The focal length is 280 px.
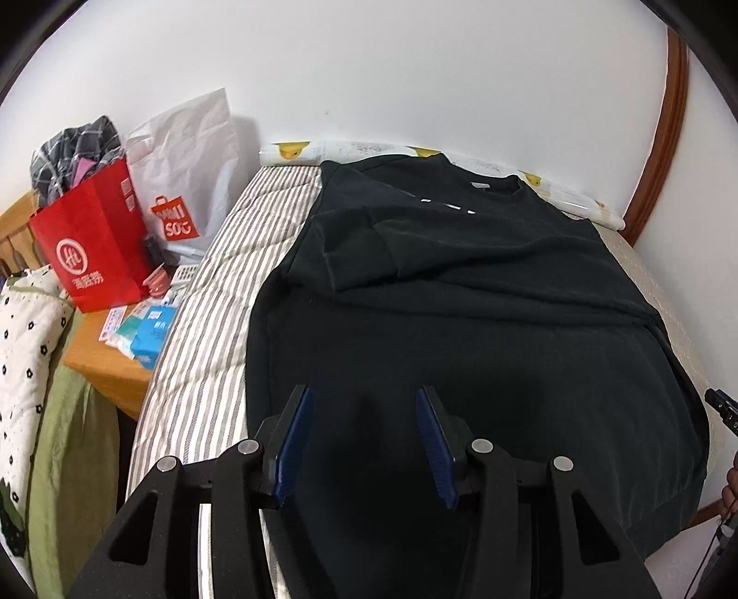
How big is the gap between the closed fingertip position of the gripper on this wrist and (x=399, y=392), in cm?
5.8

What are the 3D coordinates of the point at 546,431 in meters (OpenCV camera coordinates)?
(0.132, 0.082, 0.165)

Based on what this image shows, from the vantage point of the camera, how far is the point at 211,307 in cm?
23.1

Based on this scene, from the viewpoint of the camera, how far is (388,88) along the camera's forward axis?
385mm

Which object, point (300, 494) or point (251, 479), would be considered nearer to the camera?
point (251, 479)

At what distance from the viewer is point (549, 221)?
0.410 meters

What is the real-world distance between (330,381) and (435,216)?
0.797 ft

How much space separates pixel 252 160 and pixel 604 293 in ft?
2.046

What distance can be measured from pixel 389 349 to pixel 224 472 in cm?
15.3

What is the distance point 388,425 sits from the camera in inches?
6.70

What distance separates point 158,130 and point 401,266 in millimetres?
435

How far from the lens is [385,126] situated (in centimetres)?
44.4

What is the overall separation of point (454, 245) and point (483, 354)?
104 mm

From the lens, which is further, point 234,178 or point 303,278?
point 234,178

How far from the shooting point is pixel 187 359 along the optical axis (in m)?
0.196

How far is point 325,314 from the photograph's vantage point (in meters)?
0.220

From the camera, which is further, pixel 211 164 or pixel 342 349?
pixel 211 164

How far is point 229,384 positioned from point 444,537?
0.581 ft

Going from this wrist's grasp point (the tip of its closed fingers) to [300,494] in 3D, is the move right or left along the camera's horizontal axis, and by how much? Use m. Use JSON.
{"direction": "left", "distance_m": 0.038}

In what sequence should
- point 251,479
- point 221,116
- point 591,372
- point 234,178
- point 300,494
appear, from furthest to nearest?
point 234,178 > point 221,116 > point 591,372 > point 300,494 > point 251,479

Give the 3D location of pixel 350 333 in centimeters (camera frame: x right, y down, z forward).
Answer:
(-1.1, 1.0, 20.9)

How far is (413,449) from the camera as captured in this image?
161 millimetres

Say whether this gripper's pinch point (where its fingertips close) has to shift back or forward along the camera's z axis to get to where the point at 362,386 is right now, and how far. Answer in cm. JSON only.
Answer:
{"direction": "forward", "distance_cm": 5.3}

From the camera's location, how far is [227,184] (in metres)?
0.423

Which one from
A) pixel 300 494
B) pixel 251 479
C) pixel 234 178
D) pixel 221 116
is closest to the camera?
pixel 251 479

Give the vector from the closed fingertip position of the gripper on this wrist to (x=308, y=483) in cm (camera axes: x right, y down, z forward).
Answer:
(-3.3, 6.1, 1.5)

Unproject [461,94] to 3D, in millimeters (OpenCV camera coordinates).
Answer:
(180, -427, 386)
